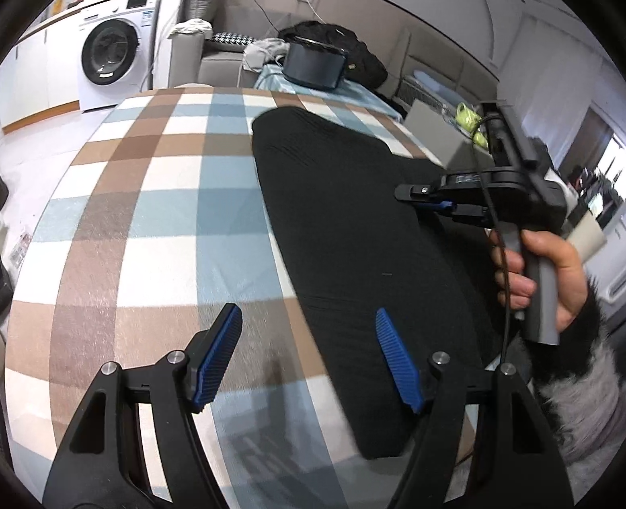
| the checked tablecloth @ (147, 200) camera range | 229 mm |
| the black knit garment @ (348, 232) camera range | 255 mm |
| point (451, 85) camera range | 2382 mm |
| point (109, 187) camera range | 221 mm |
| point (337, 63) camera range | 990 mm |
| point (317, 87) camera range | 1060 mm |
